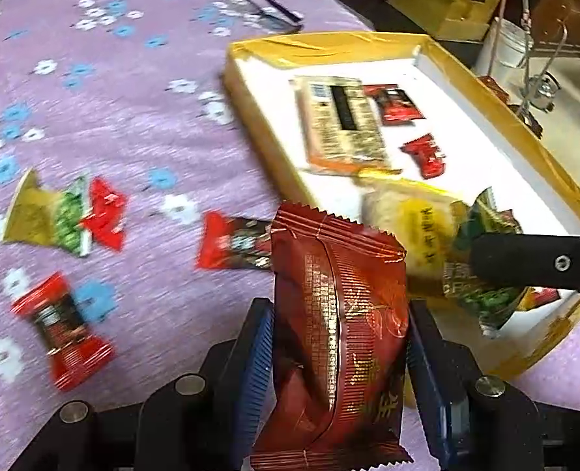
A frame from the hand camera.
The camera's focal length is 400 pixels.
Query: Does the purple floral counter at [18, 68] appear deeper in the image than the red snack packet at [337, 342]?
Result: Yes.
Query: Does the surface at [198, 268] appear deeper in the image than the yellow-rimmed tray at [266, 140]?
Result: No.
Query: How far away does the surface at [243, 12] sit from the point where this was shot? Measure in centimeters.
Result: ~44.0 centimeters.
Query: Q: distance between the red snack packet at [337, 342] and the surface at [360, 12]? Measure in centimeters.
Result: ~264.7 centimeters.
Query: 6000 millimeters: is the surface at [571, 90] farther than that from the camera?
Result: No.
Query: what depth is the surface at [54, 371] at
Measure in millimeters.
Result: ~168 millimeters.
